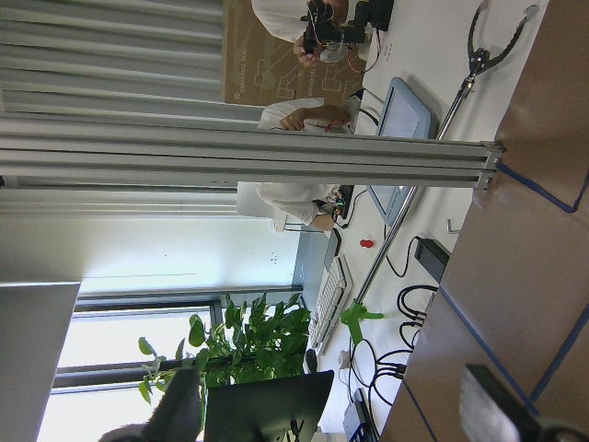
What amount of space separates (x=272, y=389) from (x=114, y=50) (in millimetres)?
2799

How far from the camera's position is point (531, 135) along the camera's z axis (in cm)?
55.0

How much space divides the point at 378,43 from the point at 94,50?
2.573 metres

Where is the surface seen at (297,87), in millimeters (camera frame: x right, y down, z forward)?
(-12, -890, 2880)

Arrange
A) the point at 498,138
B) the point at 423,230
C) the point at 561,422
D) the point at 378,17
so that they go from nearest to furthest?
1. the point at 561,422
2. the point at 498,138
3. the point at 423,230
4. the point at 378,17

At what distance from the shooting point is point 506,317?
594mm

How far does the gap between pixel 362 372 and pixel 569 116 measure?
91.9 centimetres

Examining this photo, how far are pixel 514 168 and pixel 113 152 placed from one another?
0.509 m

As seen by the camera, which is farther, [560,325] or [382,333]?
[382,333]

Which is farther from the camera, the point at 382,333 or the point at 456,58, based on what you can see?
the point at 382,333

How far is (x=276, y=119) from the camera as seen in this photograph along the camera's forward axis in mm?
1596

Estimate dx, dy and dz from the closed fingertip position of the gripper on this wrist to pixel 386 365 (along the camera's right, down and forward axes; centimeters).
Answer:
(19.7, 29.3, 86.4)

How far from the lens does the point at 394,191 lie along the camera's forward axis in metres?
0.998

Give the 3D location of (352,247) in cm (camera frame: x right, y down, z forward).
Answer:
(16.0, 8.7, 129.5)

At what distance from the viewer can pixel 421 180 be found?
0.583 meters

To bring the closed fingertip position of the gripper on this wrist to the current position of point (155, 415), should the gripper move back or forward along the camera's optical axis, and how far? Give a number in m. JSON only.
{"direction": "back", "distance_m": 0.046}

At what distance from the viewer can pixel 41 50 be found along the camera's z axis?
9.629ft

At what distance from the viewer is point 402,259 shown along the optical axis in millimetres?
1001

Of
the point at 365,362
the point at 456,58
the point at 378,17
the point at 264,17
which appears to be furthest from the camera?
the point at 264,17

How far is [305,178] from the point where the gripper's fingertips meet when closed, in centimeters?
39.8

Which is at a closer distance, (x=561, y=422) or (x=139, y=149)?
(x=139, y=149)

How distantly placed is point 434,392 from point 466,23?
677 millimetres

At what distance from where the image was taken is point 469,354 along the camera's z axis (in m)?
0.669

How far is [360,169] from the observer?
55.3cm

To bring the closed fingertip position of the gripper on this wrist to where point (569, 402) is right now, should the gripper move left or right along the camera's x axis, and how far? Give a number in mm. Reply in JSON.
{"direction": "right", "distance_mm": 306}

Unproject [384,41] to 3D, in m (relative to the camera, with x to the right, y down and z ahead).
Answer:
(0.219, -0.458, 1.103)

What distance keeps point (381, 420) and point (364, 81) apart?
0.910 m
